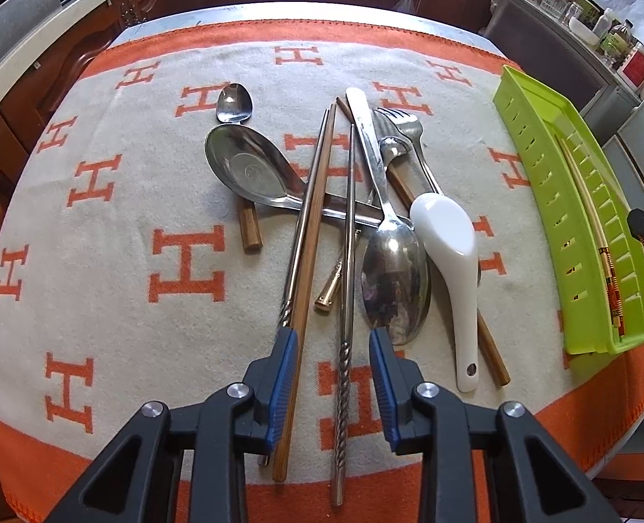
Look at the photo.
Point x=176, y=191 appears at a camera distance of 16.5 cm.
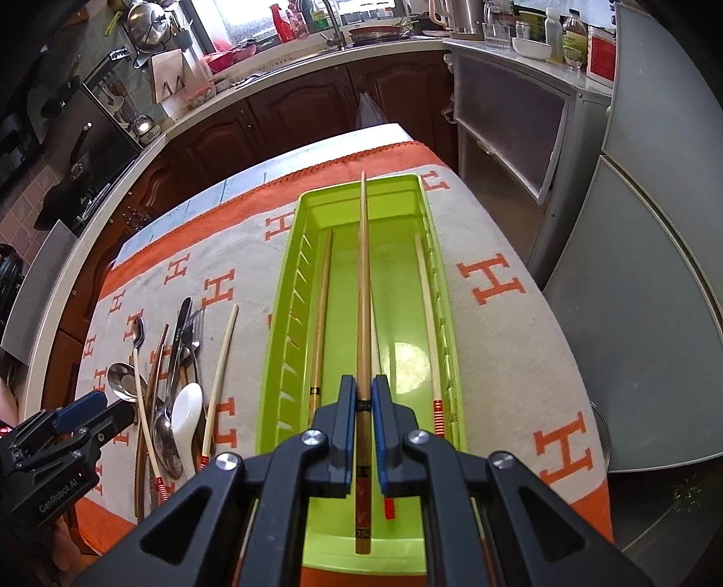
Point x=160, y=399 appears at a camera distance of 21.3 cm.
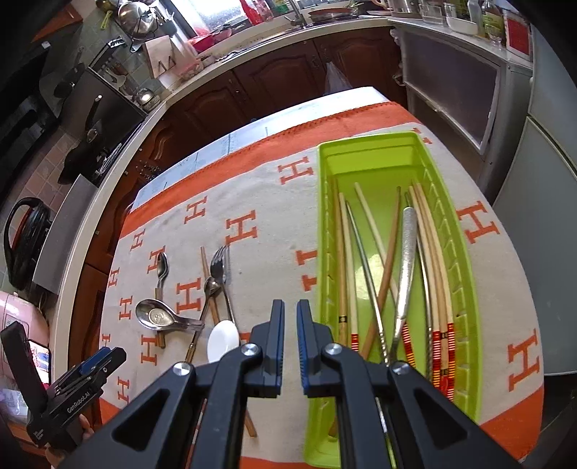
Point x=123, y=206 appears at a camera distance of 53.4 cm.
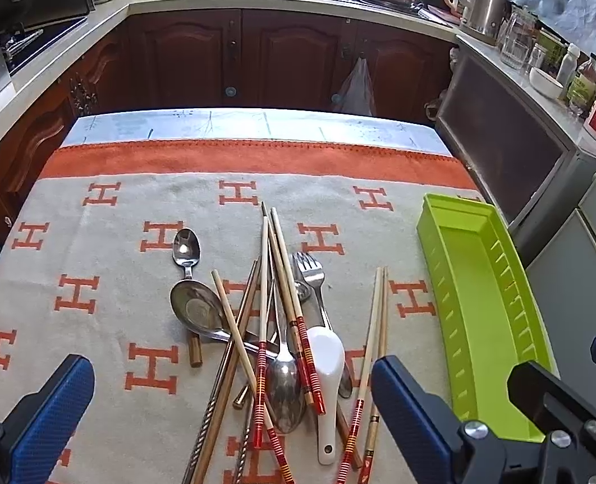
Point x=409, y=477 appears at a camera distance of 23.2 cm.
